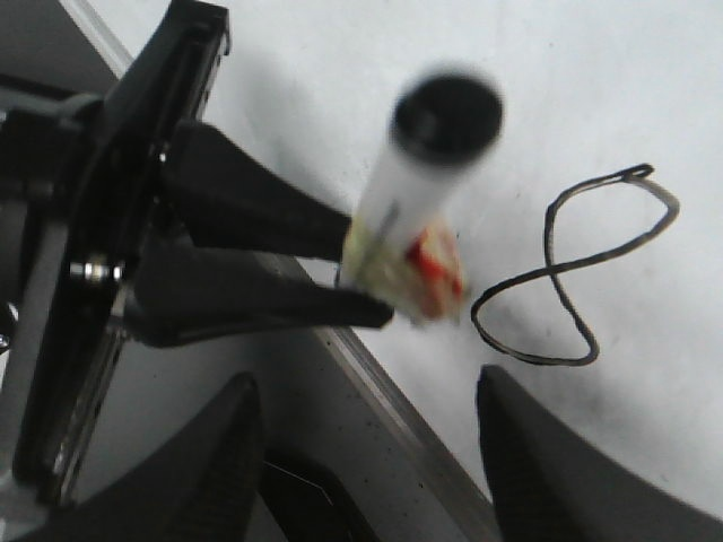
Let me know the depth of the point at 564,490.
Roughly 6.9 cm.
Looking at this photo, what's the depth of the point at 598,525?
Roughly 6.1 cm.
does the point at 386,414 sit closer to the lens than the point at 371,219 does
no
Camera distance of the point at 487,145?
Roughly 9.6 cm from the viewpoint.
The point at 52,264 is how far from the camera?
Its depth is about 13.0 cm.
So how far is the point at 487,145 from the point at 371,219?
~5.1 cm
